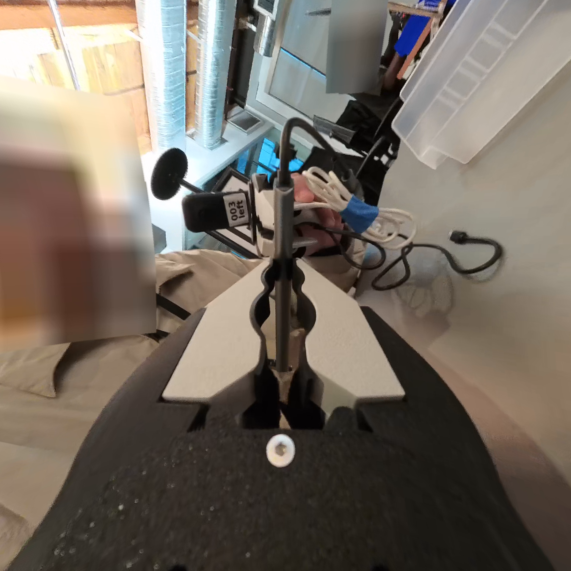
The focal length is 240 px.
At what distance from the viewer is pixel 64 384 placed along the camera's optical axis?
0.950 ft

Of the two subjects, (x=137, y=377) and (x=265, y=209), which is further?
(x=265, y=209)

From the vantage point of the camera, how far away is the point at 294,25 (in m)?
3.990

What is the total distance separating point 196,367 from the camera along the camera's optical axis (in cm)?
7.1

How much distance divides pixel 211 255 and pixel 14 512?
1.320ft

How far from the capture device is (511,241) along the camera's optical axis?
16.6 centimetres

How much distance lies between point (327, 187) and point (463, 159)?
21.8 cm

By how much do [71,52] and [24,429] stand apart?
339.3 cm

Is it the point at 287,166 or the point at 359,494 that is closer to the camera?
the point at 359,494

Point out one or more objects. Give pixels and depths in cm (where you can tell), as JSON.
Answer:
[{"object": "hub", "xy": [282, 222], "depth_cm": 12.1}, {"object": "clear bin", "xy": [478, 77]}, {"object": "loose black cable", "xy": [447, 260]}]

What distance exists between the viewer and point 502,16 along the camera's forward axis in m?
0.201

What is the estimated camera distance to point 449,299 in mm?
192

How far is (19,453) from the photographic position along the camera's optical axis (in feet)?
0.783

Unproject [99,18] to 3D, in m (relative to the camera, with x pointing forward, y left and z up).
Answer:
(2.073, 1.610, 2.310)

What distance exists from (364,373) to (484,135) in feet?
1.088

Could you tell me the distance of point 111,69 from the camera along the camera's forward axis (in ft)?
8.347

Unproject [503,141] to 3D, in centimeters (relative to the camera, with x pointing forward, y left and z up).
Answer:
(24.0, -21.8, 14.4)

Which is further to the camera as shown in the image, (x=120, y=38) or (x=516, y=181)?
(x=120, y=38)
